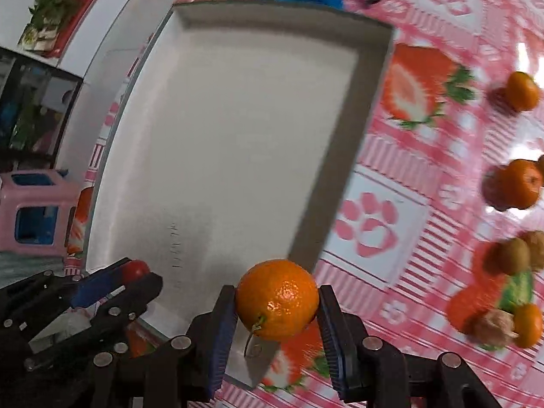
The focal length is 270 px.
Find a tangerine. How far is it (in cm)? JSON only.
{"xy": [277, 298], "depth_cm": 9.9}
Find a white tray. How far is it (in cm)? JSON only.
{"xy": [241, 121], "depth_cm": 20.4}
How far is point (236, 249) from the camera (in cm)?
20.7
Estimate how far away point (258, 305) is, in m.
0.100
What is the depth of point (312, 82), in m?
0.188
